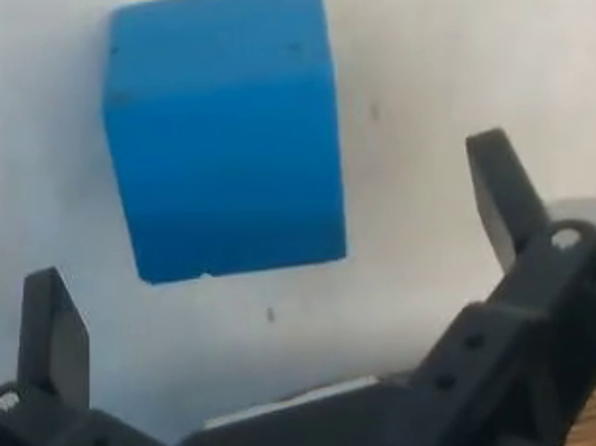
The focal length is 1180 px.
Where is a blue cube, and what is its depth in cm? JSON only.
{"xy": [222, 88], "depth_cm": 24.9}
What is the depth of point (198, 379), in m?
0.365
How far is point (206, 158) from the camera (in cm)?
25.7
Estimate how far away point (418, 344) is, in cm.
35.0
